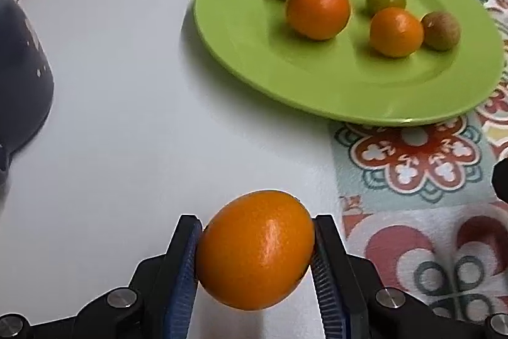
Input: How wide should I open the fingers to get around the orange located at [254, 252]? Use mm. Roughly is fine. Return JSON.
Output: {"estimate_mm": 28}
